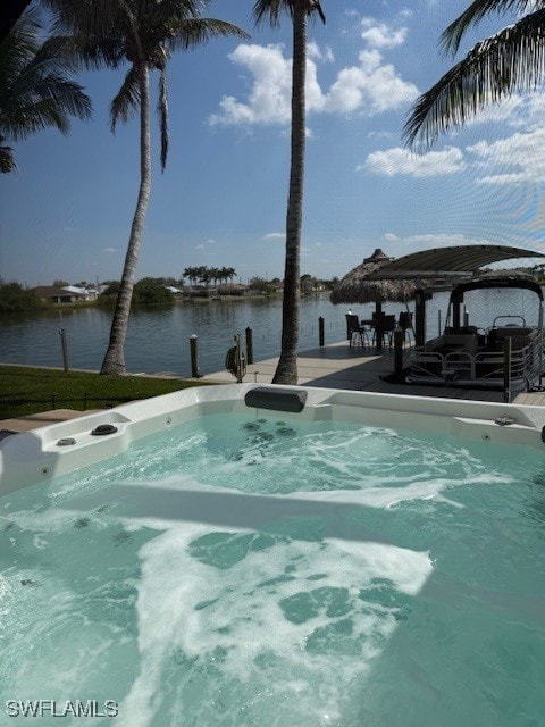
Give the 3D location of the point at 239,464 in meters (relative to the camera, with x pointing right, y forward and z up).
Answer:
(-0.33, 5.25, -0.99)

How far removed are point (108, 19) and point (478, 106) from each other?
22.5 feet

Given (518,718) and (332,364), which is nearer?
(518,718)

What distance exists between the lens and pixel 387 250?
49.1 feet

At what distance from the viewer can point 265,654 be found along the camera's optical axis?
2.68 m

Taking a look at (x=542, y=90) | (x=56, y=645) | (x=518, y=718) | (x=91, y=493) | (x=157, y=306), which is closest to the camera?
(x=518, y=718)

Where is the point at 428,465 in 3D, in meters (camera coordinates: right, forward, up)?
(1.46, 4.95, -0.95)

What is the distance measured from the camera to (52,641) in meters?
2.82

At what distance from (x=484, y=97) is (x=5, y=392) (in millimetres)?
8399

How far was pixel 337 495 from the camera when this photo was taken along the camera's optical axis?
445cm

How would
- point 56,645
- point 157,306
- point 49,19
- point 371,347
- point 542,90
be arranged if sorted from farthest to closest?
1. point 157,306
2. point 371,347
3. point 49,19
4. point 542,90
5. point 56,645

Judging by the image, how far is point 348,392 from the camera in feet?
19.9

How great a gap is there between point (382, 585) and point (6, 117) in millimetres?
13179

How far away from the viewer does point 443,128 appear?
7.92 meters

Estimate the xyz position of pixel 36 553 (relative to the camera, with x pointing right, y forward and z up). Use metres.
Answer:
(-1.63, 3.67, -1.32)

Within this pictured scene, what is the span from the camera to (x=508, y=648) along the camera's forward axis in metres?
2.70

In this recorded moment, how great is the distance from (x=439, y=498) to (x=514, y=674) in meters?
1.86

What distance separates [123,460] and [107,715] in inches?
117

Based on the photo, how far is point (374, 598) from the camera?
314 cm

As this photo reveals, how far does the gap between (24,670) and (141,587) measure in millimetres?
820

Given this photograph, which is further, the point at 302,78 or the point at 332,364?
the point at 332,364

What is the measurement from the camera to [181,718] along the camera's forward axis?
7.61 feet
